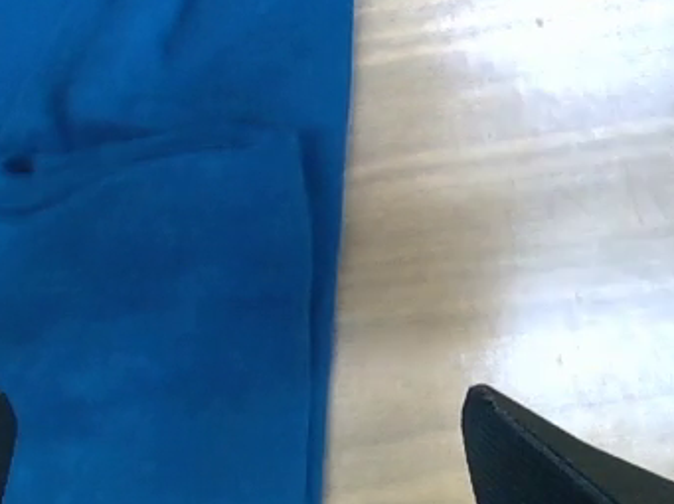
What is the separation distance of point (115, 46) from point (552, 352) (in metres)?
0.134

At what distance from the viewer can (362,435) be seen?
21.2cm

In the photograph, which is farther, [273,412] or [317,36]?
[273,412]

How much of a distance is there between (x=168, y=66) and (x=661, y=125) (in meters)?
0.118

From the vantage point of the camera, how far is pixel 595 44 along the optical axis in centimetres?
18.9

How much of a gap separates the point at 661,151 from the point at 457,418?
8.3 centimetres

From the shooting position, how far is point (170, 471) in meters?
0.213

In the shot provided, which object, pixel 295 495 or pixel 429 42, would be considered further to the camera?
pixel 295 495

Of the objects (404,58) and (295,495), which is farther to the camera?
(295,495)

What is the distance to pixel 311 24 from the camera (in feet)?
0.610

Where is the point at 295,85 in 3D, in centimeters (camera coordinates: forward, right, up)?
(19.0, -1.0, 4.0)

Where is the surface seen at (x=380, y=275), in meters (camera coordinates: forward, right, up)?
(0.202, 0.011, -0.006)

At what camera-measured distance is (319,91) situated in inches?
7.47

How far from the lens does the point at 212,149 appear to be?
19.4 centimetres

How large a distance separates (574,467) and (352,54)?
12.0 cm

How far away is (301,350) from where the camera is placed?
0.204 meters

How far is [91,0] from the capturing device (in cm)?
18.3

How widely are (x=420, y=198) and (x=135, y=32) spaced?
0.081m

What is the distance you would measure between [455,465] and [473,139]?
8.7 centimetres

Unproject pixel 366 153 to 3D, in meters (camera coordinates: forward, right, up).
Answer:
(0.196, 0.007, 0.024)

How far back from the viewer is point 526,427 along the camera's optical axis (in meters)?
0.119
